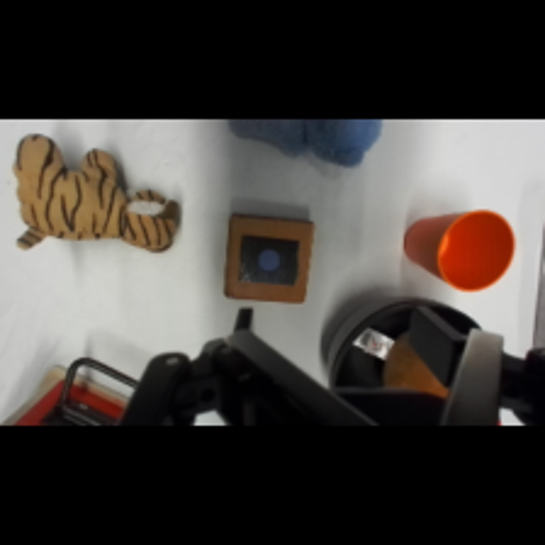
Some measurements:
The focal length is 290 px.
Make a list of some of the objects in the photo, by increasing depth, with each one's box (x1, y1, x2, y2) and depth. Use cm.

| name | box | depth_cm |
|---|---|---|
| tiger plush toy | [15, 136, 180, 253] | 25.7 |
| brown square box | [226, 217, 314, 304] | 30.8 |
| orange round object | [382, 333, 450, 399] | 31.7 |
| orange cup | [404, 212, 516, 292] | 33.0 |
| black bowl | [326, 297, 479, 392] | 36.2 |

